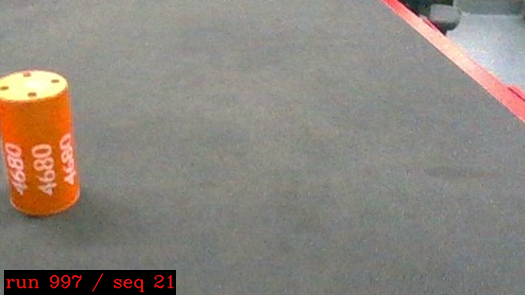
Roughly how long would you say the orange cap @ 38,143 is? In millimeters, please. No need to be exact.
About 90 millimeters.
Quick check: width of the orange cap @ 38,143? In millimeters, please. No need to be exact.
Roughly 43 millimeters.
